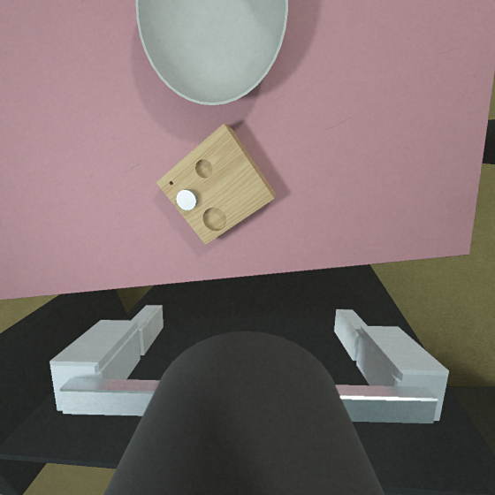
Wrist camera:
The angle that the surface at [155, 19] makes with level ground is 57°.
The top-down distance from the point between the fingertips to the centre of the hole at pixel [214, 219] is 0.101 metres.
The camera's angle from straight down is 25°.
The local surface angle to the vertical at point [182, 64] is 48°.
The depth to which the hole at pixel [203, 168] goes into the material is 0.011 metres.
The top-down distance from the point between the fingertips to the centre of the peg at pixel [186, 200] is 0.140 metres.
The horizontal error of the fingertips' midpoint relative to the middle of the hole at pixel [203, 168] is 0.125 metres.
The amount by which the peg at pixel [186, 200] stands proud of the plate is 0.012 metres.
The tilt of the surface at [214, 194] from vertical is 90°.
